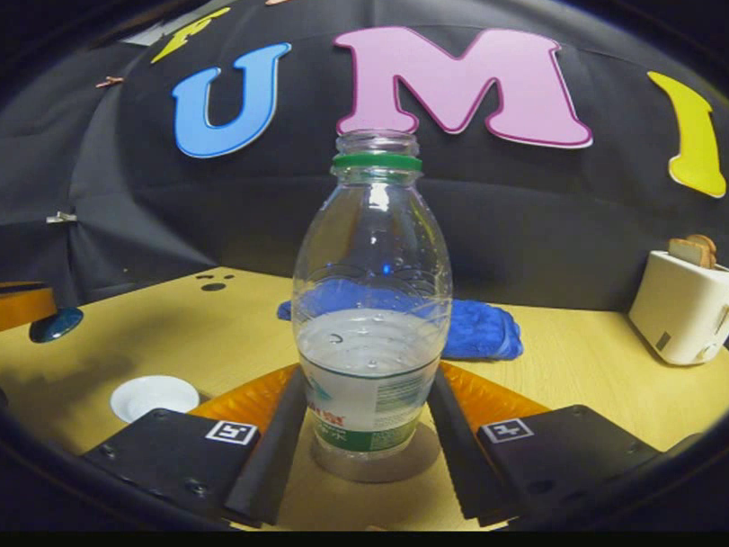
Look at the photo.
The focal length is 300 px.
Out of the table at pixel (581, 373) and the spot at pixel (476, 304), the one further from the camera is the spot at pixel (476, 304).
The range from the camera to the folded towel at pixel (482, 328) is 0.337 m.
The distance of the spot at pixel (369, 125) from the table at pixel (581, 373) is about 0.521 m.
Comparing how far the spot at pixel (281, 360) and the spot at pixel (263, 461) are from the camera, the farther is the spot at pixel (281, 360).
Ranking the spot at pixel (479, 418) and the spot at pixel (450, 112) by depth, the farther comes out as the spot at pixel (450, 112).
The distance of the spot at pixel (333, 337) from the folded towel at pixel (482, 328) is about 0.293 m.
